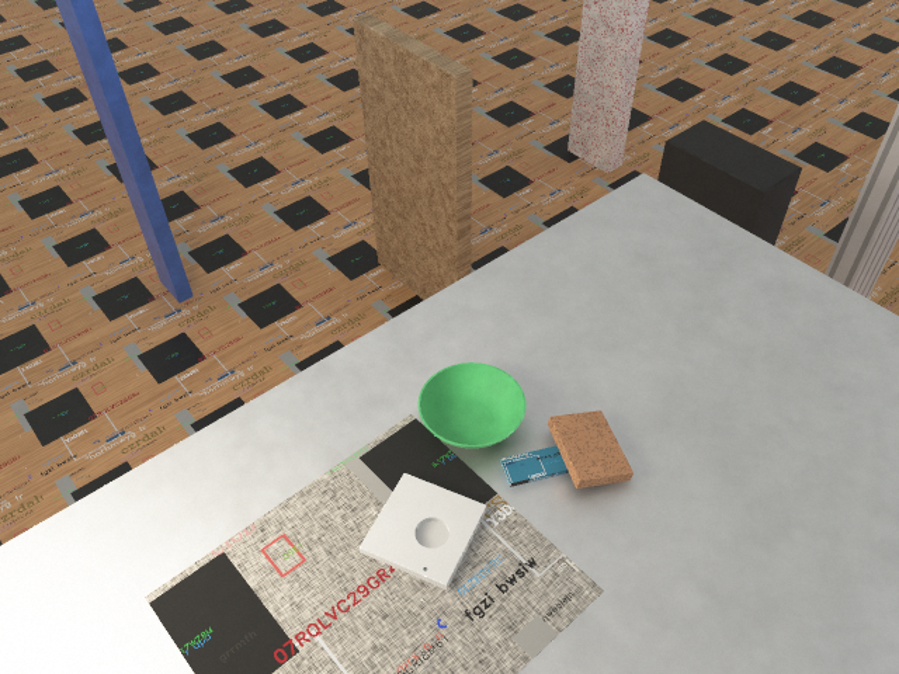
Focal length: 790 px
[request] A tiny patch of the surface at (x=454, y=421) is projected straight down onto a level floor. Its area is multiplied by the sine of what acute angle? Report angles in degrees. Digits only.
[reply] 89
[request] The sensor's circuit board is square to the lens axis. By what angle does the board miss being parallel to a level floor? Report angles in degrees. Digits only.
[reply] 44
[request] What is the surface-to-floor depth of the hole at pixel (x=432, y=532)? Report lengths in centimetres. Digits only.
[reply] 1
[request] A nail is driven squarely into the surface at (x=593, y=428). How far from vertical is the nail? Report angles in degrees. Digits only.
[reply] 9
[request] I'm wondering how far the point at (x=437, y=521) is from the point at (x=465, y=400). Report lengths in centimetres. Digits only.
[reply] 20
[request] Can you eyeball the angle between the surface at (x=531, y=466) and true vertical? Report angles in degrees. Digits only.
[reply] 90
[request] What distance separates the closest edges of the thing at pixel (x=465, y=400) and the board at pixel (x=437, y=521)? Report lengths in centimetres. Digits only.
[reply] 6
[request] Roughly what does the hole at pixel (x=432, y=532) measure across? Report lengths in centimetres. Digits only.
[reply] 4
